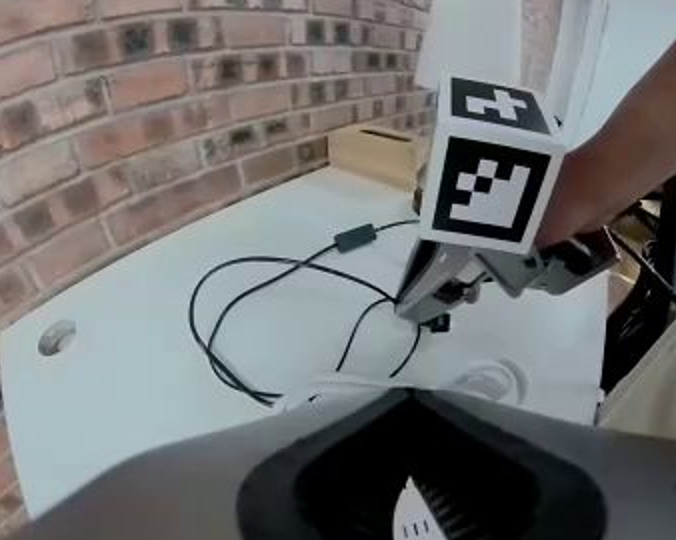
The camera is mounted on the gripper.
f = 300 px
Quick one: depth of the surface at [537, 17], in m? 1.398m
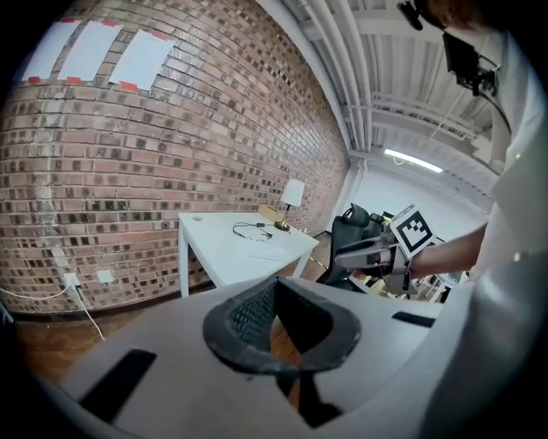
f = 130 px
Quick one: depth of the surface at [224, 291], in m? 0.077m
